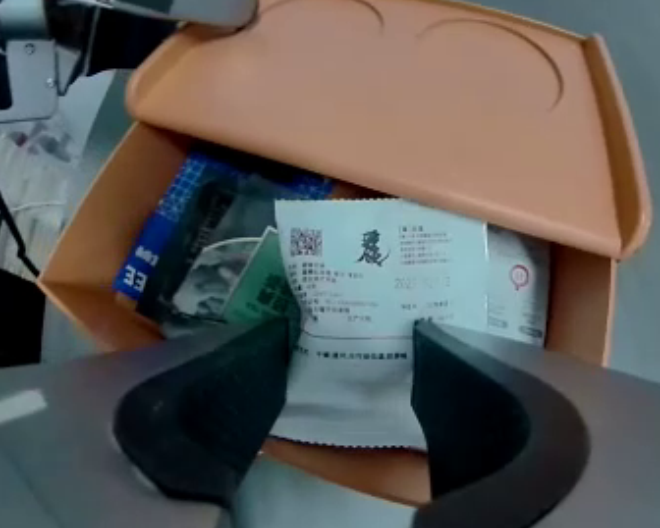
Locate a white printed packet and estimate the distance from the camera (cm). It may not be in the frame, in which case answer can't see it.

column 368, row 281, 10.6 cm

Find an orange box. Give the pixel, then the depth in cm. It may not be in the frame, in which case answer can't see it.

column 87, row 265, 13.9 cm

Relative to the camera, is the blue packet farther off than the spot at pixel column 423, row 97? (yes/no)
It may not be in the frame, in which case answer can't see it.

yes

